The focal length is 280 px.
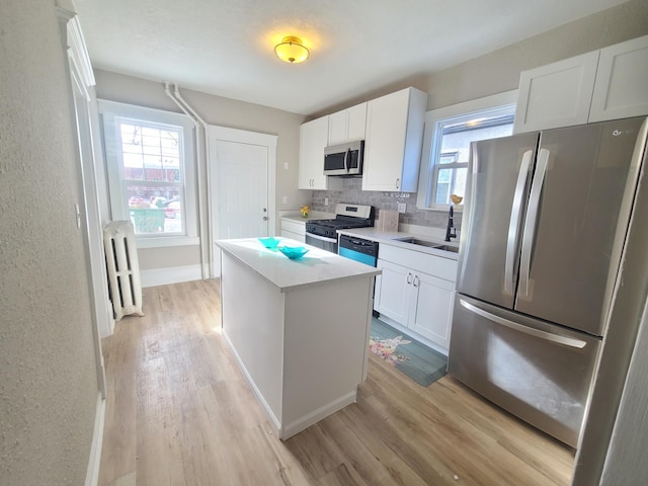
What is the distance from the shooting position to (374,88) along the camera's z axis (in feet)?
10.7

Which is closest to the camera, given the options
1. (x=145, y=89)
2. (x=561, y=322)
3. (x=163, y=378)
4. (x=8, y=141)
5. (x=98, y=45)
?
(x=8, y=141)

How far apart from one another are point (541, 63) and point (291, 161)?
3230 millimetres

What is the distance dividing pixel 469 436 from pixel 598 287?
105cm

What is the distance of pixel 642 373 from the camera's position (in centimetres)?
36

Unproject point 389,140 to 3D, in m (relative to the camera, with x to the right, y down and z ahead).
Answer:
(0.70, -1.10, 2.95)

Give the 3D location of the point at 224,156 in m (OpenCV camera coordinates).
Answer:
(-1.39, -1.21, 3.84)

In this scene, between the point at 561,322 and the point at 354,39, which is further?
the point at 354,39

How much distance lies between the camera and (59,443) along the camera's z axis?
857 mm

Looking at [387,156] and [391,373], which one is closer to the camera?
[391,373]

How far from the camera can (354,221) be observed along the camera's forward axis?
12.5ft

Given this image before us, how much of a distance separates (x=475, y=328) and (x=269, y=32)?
2.68m

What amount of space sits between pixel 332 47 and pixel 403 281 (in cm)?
214

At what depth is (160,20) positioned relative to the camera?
2.09 meters

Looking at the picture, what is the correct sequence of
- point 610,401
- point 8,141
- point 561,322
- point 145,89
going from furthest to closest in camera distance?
point 145,89, point 561,322, point 8,141, point 610,401

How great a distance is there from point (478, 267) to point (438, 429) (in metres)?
1.00

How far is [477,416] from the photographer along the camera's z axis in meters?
1.72

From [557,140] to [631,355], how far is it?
1440mm

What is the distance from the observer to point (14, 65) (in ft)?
2.40

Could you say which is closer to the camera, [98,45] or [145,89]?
[98,45]

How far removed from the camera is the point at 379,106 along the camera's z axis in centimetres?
303

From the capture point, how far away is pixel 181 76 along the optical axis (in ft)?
10.2

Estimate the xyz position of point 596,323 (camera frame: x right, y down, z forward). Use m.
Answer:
(1.36, 0.40, 1.37)
